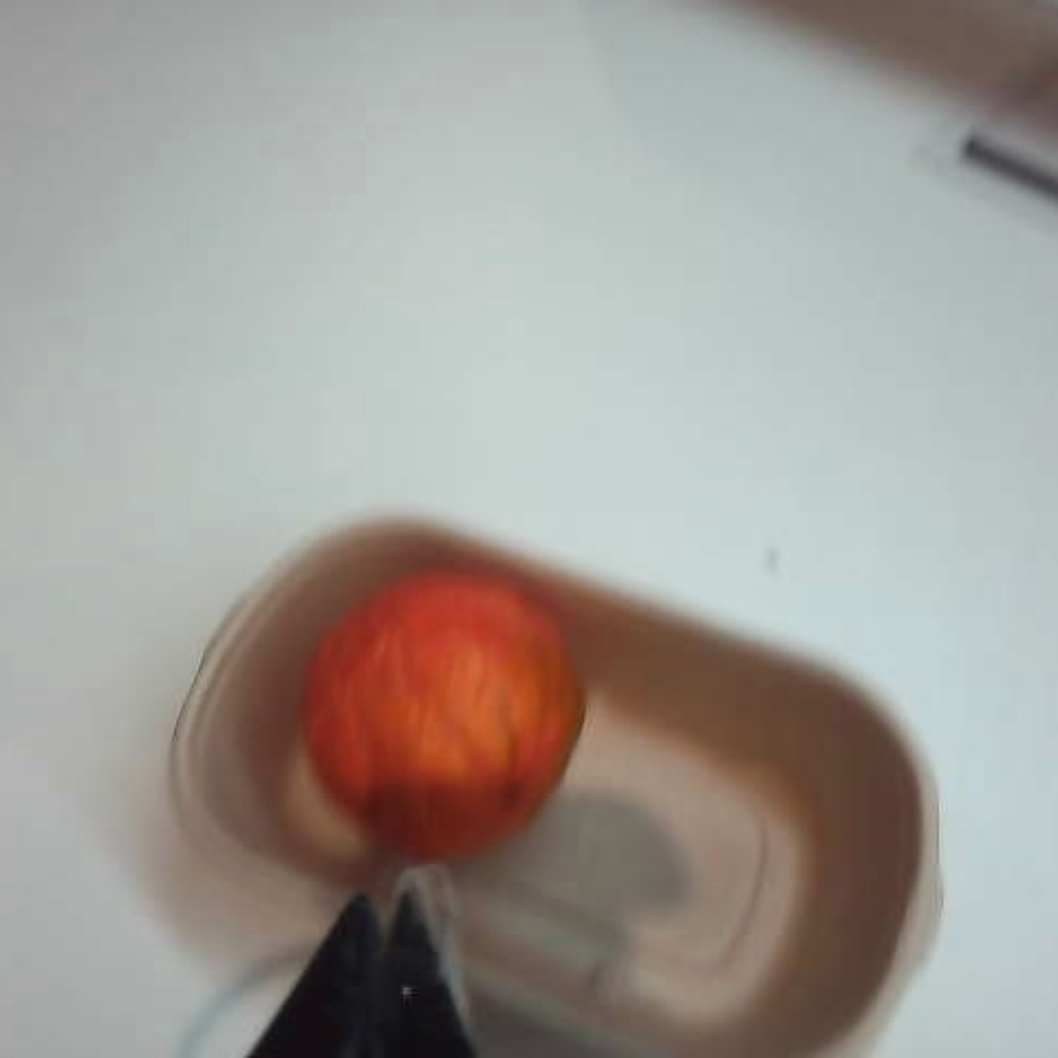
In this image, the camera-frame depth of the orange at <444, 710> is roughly 23.9 centimeters.
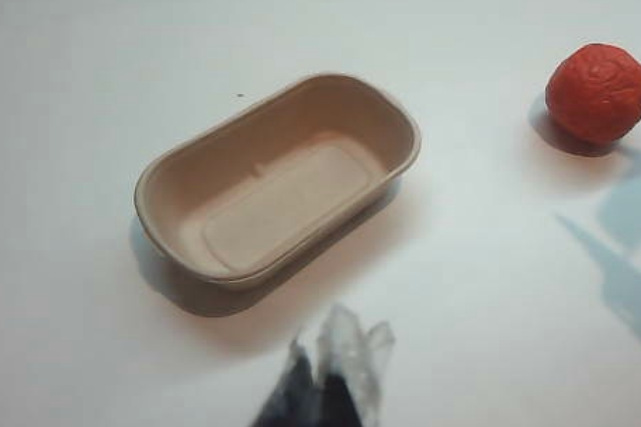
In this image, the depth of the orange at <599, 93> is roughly 46.1 centimeters.
